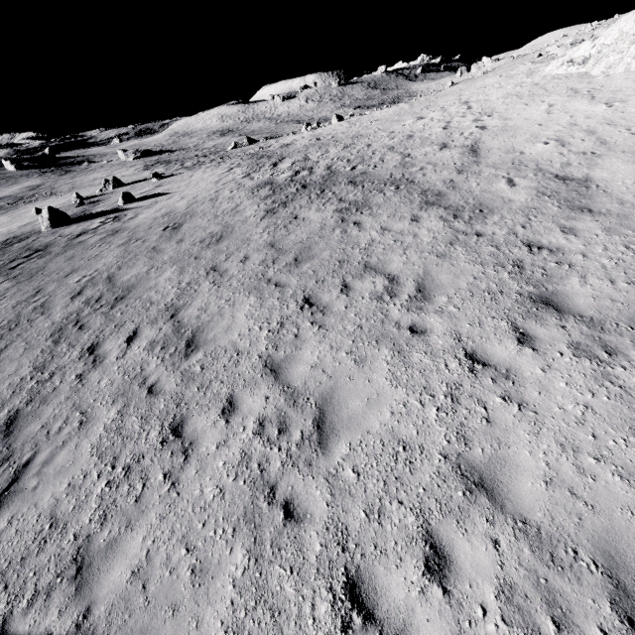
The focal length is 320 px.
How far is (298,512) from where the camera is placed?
183 inches

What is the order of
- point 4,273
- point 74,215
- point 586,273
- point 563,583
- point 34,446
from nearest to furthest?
1. point 563,583
2. point 34,446
3. point 586,273
4. point 4,273
5. point 74,215

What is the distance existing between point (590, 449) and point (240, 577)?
510 centimetres

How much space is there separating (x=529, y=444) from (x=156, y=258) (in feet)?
40.8

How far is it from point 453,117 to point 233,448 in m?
23.6

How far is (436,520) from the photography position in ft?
13.9

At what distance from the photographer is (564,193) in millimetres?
9484

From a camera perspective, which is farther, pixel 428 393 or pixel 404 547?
pixel 428 393

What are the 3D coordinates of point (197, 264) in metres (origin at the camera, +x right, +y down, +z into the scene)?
(-4.14, -1.84, 10.99)

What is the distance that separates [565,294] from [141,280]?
1195 centimetres

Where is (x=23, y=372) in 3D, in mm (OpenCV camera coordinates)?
(-7507, 1405, 8102)

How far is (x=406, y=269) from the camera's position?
8.51 metres

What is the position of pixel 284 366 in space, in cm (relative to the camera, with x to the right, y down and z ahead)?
(-71, 104, 674)

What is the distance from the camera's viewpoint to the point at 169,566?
14.6 feet

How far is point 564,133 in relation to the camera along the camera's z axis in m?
12.8

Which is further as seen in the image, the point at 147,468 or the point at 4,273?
the point at 4,273

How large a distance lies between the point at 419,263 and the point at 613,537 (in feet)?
20.8

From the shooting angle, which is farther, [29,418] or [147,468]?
[29,418]

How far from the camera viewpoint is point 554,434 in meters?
4.69

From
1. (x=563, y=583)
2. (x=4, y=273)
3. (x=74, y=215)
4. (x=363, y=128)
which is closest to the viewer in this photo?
(x=563, y=583)

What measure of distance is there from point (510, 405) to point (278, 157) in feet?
85.8

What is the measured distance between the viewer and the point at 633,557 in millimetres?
3590

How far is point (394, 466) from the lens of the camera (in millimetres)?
4836
